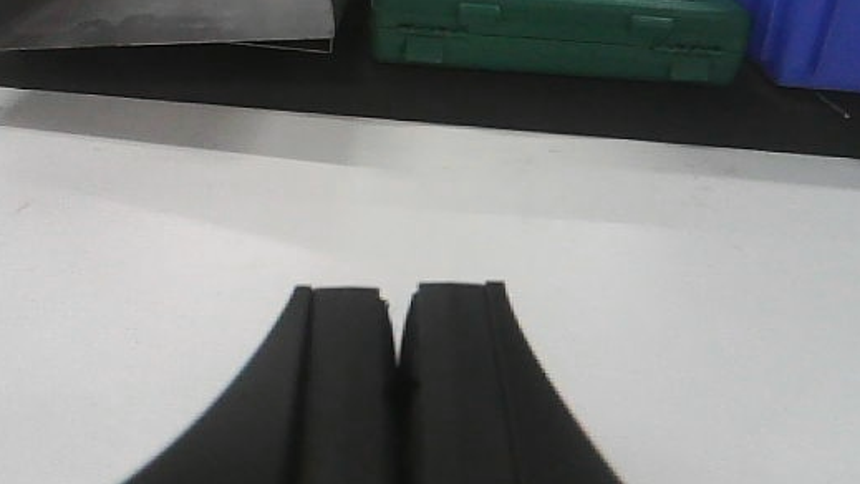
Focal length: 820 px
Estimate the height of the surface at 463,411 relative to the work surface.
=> It's 22.5 cm up.
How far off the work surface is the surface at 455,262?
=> It's 0.0 cm up.
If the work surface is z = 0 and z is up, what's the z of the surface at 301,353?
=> Its height is 22.2 cm.
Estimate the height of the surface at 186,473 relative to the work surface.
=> It's 22.6 cm up.
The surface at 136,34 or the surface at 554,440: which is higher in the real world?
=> The surface at 554,440 is higher.
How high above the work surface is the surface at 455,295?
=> Its height is 22.4 cm.
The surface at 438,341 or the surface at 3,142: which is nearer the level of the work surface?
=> The surface at 3,142 is lower.
